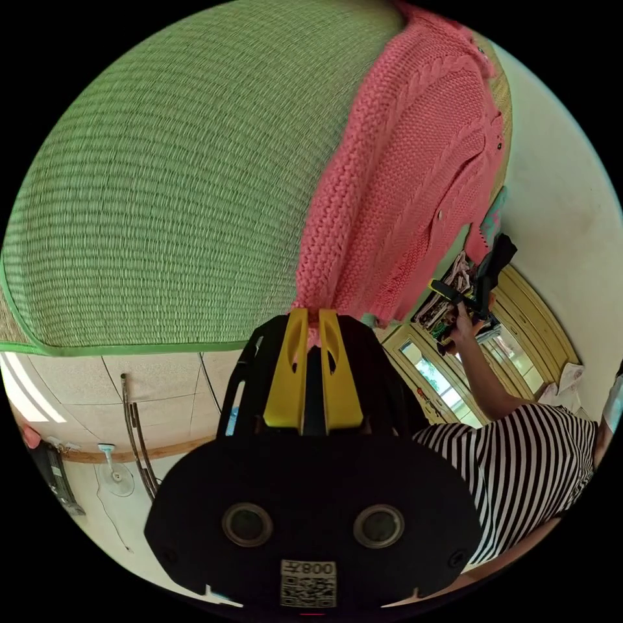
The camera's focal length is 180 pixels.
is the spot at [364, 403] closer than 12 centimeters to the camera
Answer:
Yes.
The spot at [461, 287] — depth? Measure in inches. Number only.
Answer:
23.2
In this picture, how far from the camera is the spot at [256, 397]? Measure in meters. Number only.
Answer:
0.068
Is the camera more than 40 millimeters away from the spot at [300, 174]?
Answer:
Yes.
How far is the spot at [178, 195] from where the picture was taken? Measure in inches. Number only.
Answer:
2.9
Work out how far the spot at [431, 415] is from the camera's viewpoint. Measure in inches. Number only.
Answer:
48.8
